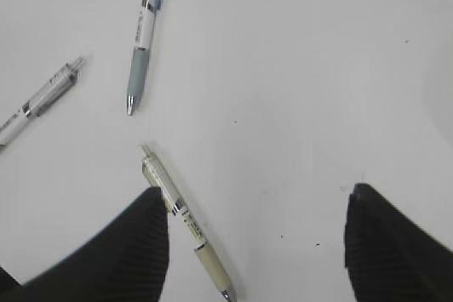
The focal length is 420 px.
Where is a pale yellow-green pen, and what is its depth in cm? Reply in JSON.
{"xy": [154, 172], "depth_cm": 33.4}
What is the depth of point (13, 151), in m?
0.343
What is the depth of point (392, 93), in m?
0.339
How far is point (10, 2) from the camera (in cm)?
34.5
